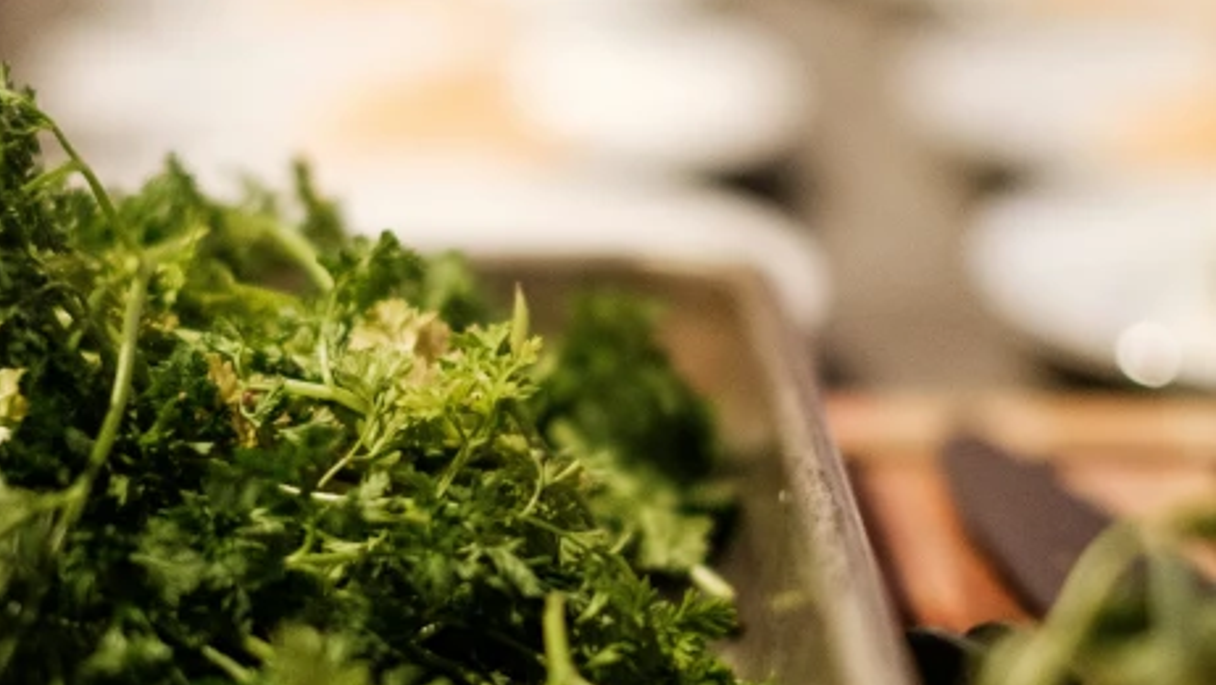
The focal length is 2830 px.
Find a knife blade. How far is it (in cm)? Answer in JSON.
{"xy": [1019, 517], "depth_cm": 64.9}
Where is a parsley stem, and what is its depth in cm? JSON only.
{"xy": [114, 401], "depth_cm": 50.7}
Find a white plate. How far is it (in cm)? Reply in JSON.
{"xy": [432, 85], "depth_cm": 94.1}
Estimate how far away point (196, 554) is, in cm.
50.6
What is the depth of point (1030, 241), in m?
0.822
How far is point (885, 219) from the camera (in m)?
0.891
